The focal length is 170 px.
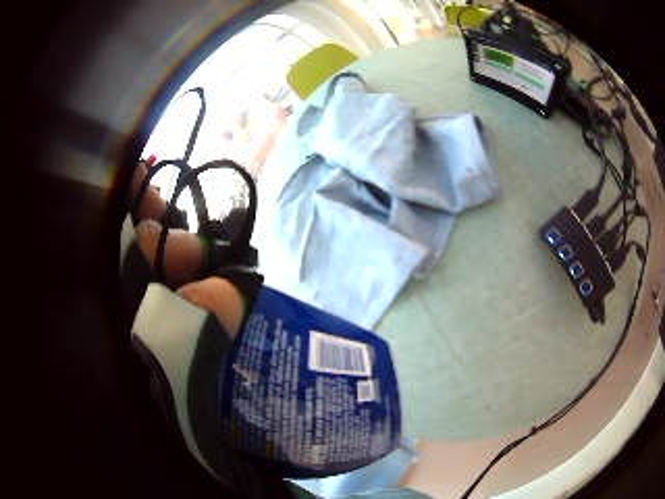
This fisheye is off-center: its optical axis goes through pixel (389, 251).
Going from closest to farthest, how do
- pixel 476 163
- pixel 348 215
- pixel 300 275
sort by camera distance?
pixel 476 163
pixel 348 215
pixel 300 275

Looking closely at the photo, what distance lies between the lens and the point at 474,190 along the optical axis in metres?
0.140

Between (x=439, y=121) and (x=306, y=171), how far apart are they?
0.226m

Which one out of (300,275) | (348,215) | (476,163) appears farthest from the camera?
(300,275)

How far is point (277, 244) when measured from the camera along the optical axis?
0.303m

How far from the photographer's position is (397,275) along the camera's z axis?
168mm

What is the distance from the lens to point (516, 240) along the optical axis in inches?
5.61

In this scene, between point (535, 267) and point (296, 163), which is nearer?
point (535, 267)

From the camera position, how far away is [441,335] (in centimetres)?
17.6

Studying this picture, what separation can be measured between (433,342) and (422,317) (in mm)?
35

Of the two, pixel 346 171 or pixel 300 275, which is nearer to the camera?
pixel 346 171

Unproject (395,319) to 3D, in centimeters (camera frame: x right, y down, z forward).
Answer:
(0.7, 8.4, 20.1)

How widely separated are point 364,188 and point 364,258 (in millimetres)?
81

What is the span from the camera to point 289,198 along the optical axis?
27.3 cm

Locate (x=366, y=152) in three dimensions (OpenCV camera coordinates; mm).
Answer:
(-24, -104, 159)

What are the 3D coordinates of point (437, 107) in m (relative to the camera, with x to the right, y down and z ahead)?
(0.067, -0.204, 0.176)

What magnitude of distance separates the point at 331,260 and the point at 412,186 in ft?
0.491

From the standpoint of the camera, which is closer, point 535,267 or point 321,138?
point 535,267

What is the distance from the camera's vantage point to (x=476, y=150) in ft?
0.364

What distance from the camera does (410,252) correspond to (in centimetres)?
15.4

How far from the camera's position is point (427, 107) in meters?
0.183

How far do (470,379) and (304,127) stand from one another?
53.0cm

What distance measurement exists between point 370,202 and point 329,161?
0.094 m
